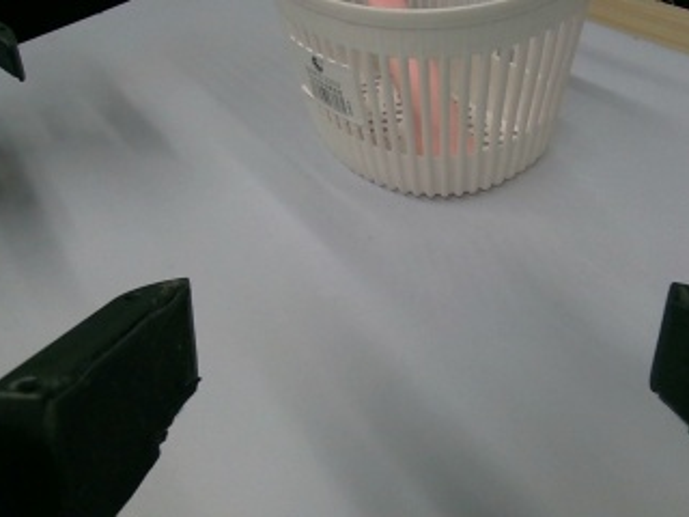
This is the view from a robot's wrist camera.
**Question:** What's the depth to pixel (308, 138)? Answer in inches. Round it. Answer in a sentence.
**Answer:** From where the picture was taken, pixel (308, 138) is about 12 inches away.

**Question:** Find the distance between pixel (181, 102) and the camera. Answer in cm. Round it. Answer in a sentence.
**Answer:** Looking through the camera, pixel (181, 102) is about 35 centimeters away.

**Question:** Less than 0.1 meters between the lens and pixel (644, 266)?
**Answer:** No

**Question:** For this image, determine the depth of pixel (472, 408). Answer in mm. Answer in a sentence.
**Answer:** The estimated depth of pixel (472, 408) from the camera is 177 millimeters.

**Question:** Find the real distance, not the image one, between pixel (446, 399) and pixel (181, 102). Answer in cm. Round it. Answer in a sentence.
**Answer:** The real-world distance between pixel (446, 399) and pixel (181, 102) is approximately 29 centimeters.

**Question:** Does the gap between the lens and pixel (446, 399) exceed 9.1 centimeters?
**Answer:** Yes

